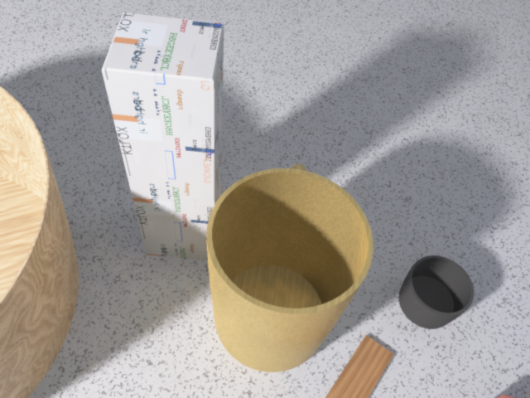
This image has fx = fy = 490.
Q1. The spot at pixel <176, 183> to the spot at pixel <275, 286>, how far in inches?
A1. 4

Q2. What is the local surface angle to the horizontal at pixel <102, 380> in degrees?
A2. 0

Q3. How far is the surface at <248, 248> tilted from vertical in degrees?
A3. 2

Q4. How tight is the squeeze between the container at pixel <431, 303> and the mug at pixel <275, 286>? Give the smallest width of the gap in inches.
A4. 2

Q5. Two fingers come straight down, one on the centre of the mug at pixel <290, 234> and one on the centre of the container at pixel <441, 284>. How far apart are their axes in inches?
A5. 4

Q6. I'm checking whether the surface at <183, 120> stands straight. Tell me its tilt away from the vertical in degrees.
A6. 0

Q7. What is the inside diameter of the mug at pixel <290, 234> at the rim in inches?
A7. 3

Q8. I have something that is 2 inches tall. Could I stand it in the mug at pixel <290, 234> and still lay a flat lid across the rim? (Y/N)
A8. Y

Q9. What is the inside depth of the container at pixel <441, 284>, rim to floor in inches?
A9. 1

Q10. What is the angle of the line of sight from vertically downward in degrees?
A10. 35

